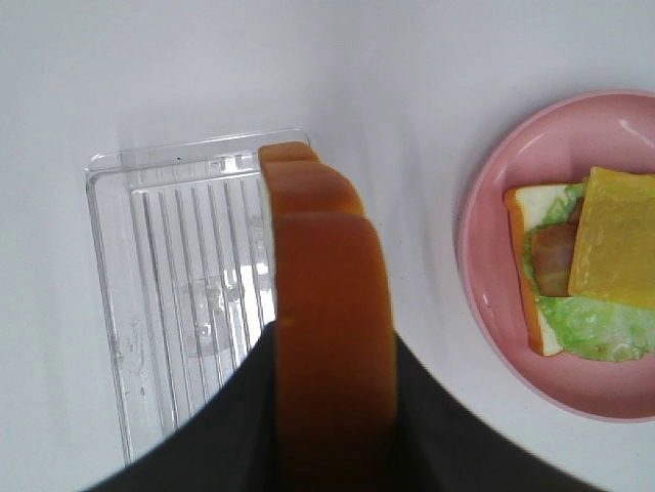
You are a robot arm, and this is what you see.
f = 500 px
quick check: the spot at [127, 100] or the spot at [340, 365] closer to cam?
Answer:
the spot at [340, 365]
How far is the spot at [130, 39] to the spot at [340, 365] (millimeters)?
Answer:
roughly 336 mm
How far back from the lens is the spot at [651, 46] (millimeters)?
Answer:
roughly 356 mm
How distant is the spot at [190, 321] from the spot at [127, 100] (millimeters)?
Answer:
roughly 156 mm
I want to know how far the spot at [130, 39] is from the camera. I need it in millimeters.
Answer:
roughly 347 mm
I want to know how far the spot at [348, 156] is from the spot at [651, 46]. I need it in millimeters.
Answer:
roughly 226 mm
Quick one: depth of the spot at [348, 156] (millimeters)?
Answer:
roughly 350 mm
